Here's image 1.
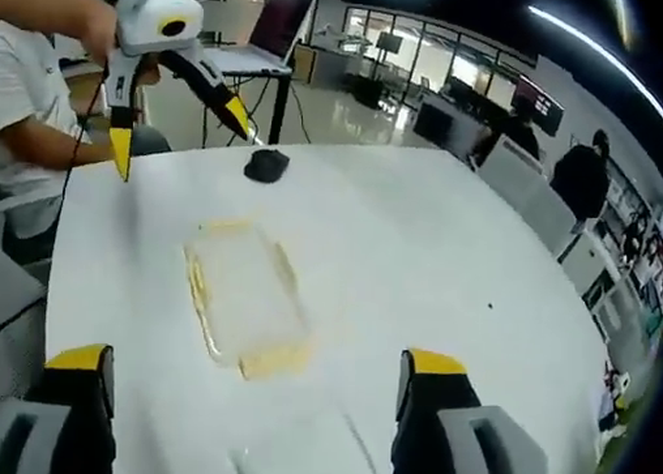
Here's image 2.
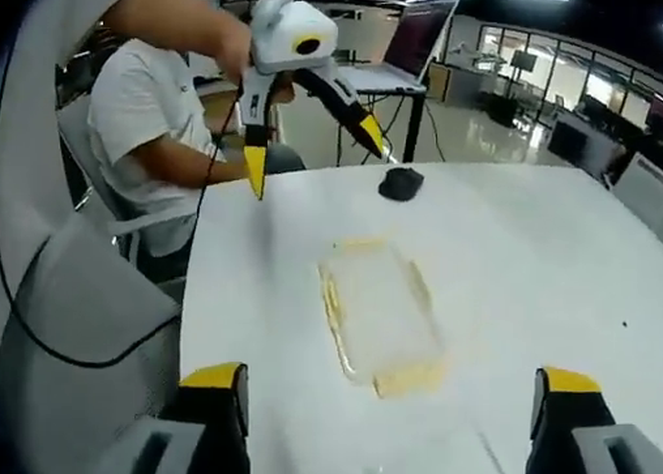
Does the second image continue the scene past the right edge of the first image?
no
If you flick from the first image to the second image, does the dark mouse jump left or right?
right
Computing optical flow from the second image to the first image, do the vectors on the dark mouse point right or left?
left
